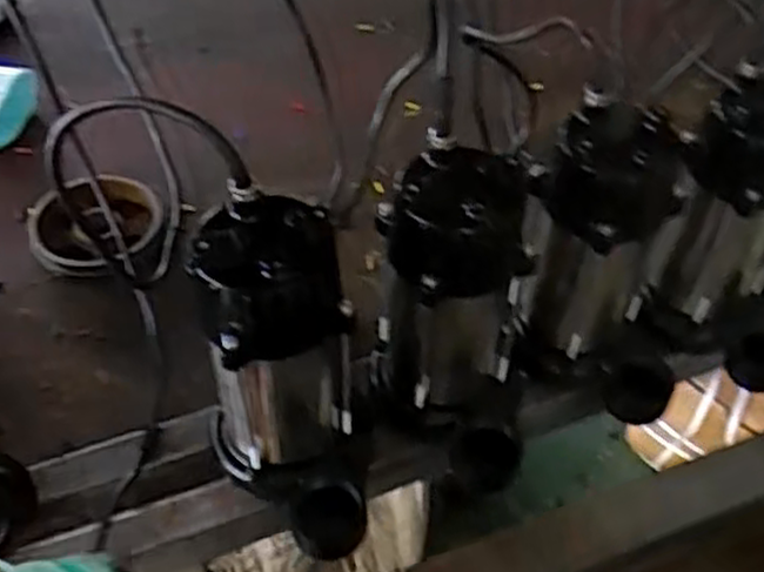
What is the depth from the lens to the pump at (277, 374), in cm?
61.3
